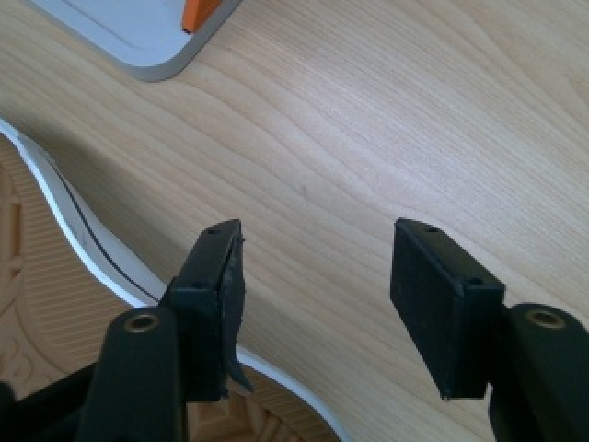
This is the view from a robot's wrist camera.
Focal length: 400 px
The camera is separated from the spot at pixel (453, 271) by 8 centimetres.
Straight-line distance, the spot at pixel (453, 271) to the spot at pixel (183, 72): 18 centimetres.
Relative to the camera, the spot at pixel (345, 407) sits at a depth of 18 centimetres.
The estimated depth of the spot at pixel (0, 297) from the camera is 12 centimetres.
